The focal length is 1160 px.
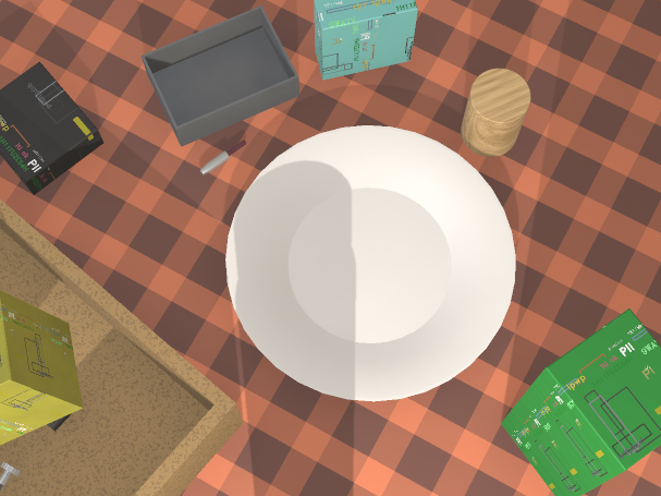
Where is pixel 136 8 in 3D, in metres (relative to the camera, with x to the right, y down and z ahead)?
(-0.162, -0.201, 0.967)

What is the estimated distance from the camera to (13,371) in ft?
2.422

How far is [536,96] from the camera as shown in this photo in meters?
0.942

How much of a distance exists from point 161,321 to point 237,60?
0.741 feet

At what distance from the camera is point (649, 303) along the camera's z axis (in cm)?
88.6

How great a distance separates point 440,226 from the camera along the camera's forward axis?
2.958ft

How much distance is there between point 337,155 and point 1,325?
0.298 m

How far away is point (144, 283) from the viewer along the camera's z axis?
0.890 metres

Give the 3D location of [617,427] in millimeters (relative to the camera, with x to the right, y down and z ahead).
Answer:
(165, 103, 669)

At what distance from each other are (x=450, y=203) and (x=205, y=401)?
0.807ft

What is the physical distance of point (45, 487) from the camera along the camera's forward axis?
0.838 meters

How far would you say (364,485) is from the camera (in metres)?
0.842

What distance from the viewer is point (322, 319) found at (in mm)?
878

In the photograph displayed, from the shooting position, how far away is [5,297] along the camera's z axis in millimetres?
767

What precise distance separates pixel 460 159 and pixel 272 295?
181 millimetres

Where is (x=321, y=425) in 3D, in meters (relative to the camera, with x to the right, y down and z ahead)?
(-0.006, 0.131, 0.856)
